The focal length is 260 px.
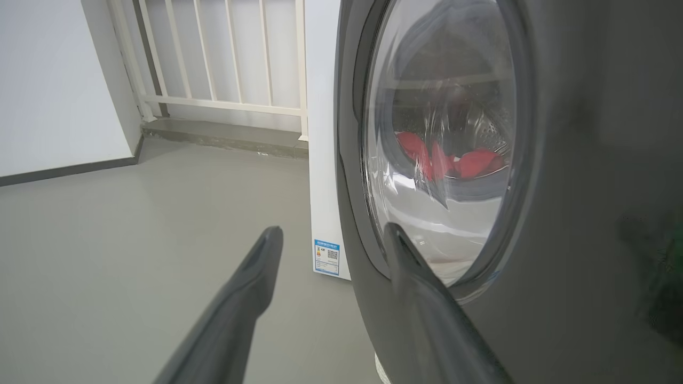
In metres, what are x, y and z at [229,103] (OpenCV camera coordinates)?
(-0.542, -0.403, 1.265)

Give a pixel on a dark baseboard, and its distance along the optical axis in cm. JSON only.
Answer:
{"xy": [64, 172], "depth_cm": 106.8}

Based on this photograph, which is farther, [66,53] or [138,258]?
[66,53]

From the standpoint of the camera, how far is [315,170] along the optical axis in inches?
20.01

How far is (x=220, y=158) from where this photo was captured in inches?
50.25

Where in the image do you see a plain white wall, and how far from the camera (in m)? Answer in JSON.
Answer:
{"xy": [54, 80], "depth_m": 0.923}

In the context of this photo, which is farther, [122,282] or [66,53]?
[66,53]

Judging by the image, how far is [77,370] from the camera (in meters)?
0.437

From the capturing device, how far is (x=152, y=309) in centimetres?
55.9

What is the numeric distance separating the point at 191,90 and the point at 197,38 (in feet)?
0.824

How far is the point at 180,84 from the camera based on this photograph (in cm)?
127.2

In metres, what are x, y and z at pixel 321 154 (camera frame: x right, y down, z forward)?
(-0.035, -0.058, 0.486)

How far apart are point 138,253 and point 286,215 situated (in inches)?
16.57

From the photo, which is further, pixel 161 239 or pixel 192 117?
pixel 192 117

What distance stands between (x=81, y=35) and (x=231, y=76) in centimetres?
53.7

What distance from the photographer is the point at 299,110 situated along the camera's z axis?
3.923 ft

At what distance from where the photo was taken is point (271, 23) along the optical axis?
40.78 inches

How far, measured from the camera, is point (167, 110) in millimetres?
1420

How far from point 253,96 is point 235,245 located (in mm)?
767

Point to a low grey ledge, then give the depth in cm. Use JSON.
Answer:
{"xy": [224, 140], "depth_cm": 130.5}
